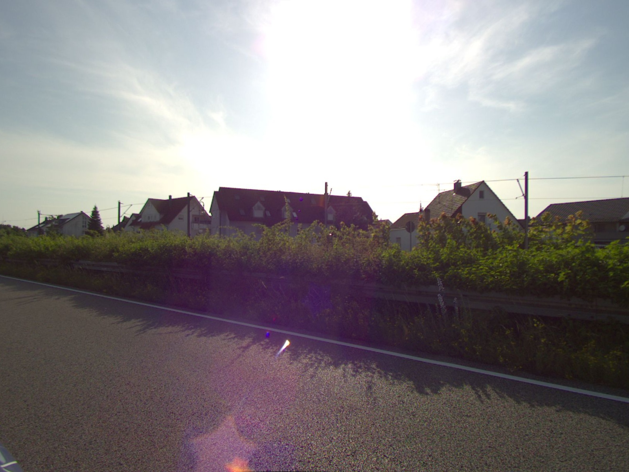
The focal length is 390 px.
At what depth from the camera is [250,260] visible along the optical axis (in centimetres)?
850

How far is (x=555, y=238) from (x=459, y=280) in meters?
2.60

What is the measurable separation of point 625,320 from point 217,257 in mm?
7381

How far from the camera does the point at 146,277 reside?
1063 cm

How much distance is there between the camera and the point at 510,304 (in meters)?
5.30

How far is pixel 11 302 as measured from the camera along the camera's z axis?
9.42m

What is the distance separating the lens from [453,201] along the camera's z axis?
46495mm

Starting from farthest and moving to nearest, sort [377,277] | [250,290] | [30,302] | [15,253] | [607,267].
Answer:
[15,253] → [30,302] → [250,290] → [377,277] → [607,267]

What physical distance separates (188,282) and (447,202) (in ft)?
139

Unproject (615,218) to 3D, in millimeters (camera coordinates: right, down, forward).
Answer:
(42045, -2384, 58119)

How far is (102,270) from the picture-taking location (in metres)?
12.7

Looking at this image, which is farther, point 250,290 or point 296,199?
point 296,199

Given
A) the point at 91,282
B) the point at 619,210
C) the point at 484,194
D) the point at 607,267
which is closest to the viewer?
the point at 607,267

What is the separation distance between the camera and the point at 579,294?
188 inches

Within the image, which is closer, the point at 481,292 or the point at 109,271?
the point at 481,292

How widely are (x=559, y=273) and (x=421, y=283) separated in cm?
170

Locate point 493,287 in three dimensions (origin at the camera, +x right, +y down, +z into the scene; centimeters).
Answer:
(236, 66, 539)

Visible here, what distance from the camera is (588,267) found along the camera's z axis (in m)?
4.85

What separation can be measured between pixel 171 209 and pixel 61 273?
6652 centimetres

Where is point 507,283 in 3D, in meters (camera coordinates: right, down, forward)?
(2.52, 0.60, 5.34)

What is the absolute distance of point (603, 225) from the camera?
6029 cm

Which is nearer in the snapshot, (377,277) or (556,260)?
(556,260)

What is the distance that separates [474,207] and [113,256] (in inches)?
1540
